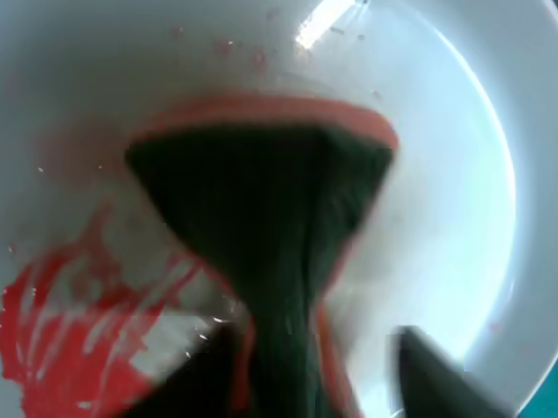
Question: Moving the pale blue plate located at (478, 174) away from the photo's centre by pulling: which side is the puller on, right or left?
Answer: right

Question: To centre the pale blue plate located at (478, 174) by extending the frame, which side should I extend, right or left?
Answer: right

